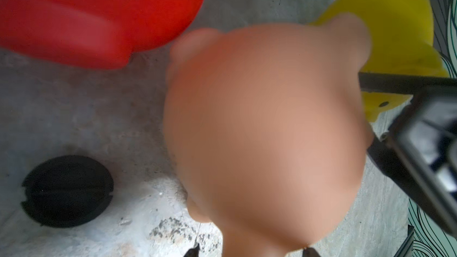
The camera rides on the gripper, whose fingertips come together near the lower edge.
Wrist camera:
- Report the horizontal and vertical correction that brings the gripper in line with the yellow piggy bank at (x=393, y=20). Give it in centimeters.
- 11.8 cm right, then 11.0 cm up
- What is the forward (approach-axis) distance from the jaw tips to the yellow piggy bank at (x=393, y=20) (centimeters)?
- approx. 11.5 cm
